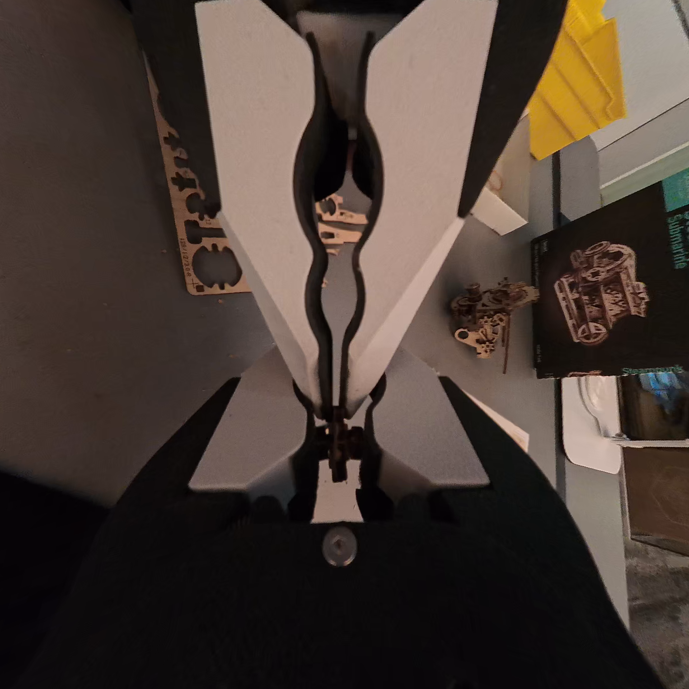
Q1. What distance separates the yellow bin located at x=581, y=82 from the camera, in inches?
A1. 13.9

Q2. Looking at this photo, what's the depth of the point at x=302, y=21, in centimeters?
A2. 7.2

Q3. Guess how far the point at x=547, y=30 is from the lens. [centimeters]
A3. 5.8

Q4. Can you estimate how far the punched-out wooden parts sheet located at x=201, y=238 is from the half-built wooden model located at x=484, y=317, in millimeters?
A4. 241

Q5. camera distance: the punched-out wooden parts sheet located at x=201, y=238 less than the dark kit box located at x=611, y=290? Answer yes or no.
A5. yes

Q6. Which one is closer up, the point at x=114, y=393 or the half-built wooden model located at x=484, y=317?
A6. point at x=114, y=393

